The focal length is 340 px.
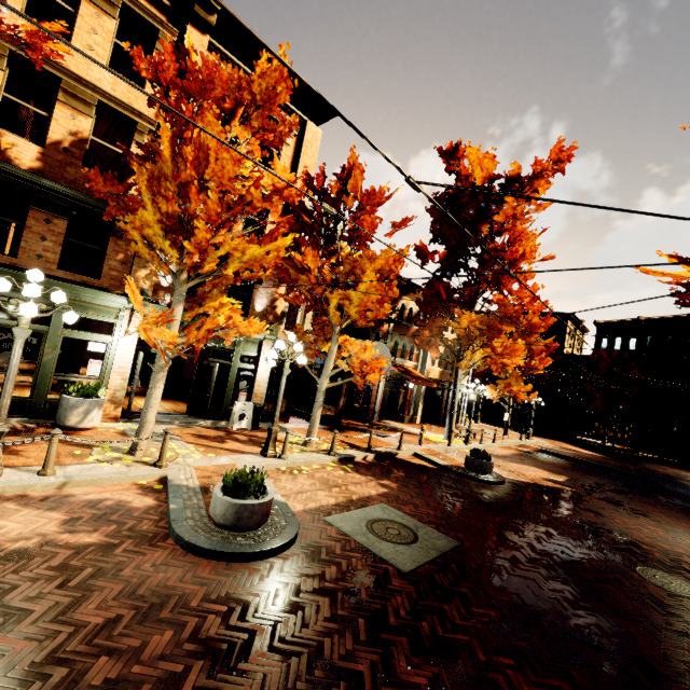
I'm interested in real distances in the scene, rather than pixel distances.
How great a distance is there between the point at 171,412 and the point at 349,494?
26.5 ft

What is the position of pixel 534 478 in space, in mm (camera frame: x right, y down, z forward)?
(7974, 5611, 14539)

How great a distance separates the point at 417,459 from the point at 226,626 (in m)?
11.0

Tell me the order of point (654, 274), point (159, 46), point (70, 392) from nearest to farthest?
point (70, 392), point (159, 46), point (654, 274)

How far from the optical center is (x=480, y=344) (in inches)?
722

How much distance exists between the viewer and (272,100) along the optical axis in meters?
9.20

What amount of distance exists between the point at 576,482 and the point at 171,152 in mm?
18880

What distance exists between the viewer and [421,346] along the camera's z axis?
67.7 feet

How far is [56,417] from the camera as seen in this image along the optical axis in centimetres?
920

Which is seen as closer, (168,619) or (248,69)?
(168,619)

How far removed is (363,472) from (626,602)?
646 cm

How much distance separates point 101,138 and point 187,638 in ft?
40.6

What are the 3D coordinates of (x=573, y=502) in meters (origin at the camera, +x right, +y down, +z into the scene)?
(7.80, 5.40, 11.80)

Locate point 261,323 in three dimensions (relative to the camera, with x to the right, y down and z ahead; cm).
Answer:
(-228, -57, 941)

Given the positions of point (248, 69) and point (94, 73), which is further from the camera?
point (248, 69)

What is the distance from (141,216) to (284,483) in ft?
23.0

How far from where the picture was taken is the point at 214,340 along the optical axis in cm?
1288

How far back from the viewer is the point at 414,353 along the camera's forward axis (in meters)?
24.6

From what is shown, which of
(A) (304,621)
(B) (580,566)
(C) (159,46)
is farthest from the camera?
(C) (159,46)

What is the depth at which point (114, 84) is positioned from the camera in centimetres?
1004

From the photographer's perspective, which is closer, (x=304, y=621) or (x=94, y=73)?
(x=304, y=621)

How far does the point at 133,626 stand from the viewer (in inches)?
145

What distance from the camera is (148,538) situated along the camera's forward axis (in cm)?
530
